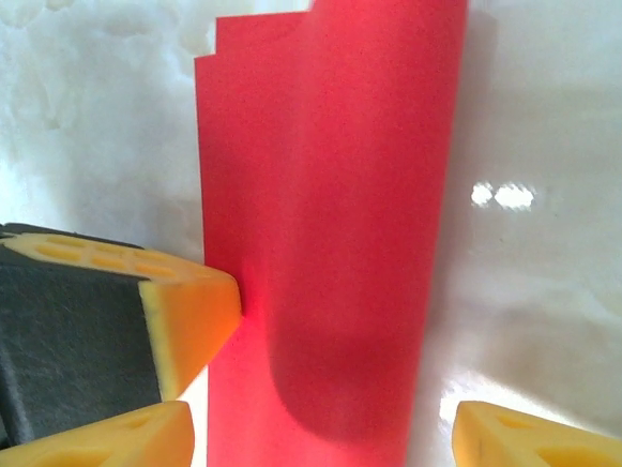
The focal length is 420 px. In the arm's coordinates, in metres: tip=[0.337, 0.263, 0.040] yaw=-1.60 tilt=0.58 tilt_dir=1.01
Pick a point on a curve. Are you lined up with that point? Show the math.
Curve: pixel (343, 214)
Where the gripper would land: (342, 403)
Gap right in the picture: about 0.001 m
Gap up in the picture: about 0.045 m
Picture right, in the arm's axes = (cos(yaw), sin(yaw)) = (cos(-1.60), sin(-1.60)) = (-0.029, -1.000)
Picture up, in the arm's axes = (-sin(yaw), cos(yaw)) = (1.000, -0.029)
Move = gap right * picture right + gap up * picture up = 0.001 * (-0.029, -1.000) + 0.045 * (1.000, -0.029) = (0.045, -0.002) m
Goal = tip + move = (0.337, 0.263) + (0.045, -0.002) = (0.382, 0.261) m
Length of the move = sqrt(0.045^2 + (-0.002)^2) = 0.045 m
Lined up (within 0.02 m)? 0.045 >= 0.02, so no
